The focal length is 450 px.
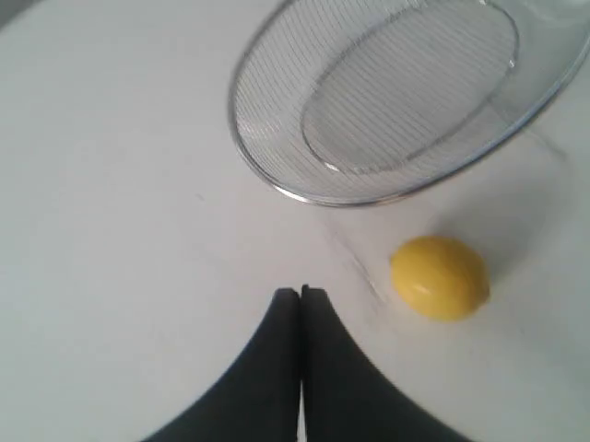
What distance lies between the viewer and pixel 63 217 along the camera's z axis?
0.424m

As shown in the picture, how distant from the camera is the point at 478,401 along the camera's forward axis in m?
0.309

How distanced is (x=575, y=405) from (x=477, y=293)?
0.103m

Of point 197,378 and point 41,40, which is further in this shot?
point 41,40

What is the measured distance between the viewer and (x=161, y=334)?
367 millimetres

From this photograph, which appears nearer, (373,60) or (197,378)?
(197,378)

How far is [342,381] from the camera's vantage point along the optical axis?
7.5 cm

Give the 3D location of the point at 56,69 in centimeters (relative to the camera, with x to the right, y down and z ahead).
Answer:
(-25.7, -14.2, 49.7)

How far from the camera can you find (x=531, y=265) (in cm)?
33.3

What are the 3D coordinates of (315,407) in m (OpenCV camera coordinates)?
(0.003, 0.032, 0.070)

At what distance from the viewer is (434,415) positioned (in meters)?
0.312

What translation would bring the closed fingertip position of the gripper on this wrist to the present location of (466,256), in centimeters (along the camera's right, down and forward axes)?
(11.1, 0.5, 17.8)

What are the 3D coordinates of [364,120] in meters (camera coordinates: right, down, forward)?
(0.063, -0.071, 0.403)

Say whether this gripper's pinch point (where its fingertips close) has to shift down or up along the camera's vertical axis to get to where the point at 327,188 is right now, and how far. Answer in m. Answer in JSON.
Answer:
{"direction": "up", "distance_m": 0.042}

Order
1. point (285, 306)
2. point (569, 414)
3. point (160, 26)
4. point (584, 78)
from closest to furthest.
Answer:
point (285, 306) → point (569, 414) → point (584, 78) → point (160, 26)

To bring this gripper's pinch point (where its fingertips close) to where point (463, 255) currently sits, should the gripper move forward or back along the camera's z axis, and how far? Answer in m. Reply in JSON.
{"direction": "forward", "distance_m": 0.178}

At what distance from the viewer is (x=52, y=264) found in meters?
0.409

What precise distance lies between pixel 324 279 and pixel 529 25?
0.279 metres

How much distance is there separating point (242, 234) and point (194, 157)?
0.093 metres

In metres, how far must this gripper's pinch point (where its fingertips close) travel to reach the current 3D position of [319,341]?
0.032

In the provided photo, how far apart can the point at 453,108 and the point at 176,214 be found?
258mm

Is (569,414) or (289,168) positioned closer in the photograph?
(569,414)

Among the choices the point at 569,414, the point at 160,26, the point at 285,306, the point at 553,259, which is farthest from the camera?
the point at 160,26

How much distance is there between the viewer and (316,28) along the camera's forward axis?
413 millimetres

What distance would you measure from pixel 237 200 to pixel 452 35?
0.799ft

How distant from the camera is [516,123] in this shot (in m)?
0.313

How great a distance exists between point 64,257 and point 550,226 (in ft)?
1.320
